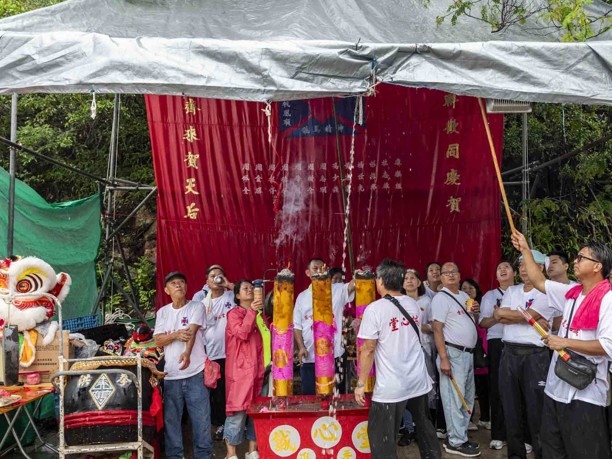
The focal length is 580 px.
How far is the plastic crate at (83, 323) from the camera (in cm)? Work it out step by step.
Edges: (62, 327), (99, 321)
Physical size ≈ 41.6 cm
Size in the image = √((99 - 62)² + (327 - 321)²) = 37 px
Distance from the camera = focal length × physical size / size in the image = 580 × 41.6 / 37 = 652.1 cm
